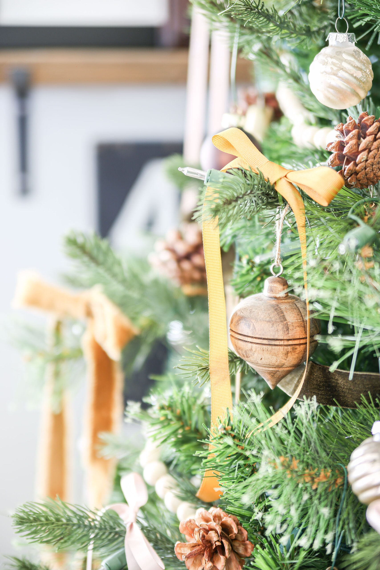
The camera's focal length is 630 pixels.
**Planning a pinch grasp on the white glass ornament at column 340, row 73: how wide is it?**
0.050 m

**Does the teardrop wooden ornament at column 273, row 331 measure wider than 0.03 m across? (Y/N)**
Y

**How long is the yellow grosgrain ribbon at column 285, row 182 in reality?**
0.274 m

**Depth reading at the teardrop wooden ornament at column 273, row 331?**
0.471 m

